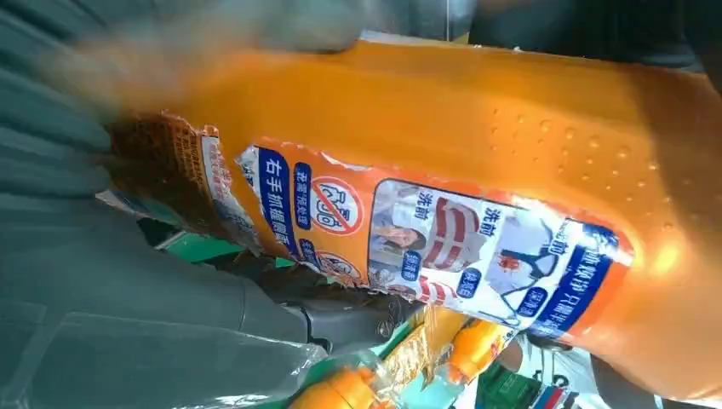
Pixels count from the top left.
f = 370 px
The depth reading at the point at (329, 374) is 374 mm.
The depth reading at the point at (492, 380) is 2296 mm.
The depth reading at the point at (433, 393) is 673 mm.
